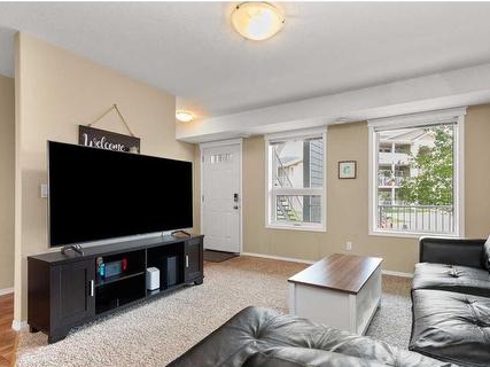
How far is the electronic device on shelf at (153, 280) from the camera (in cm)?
277.7
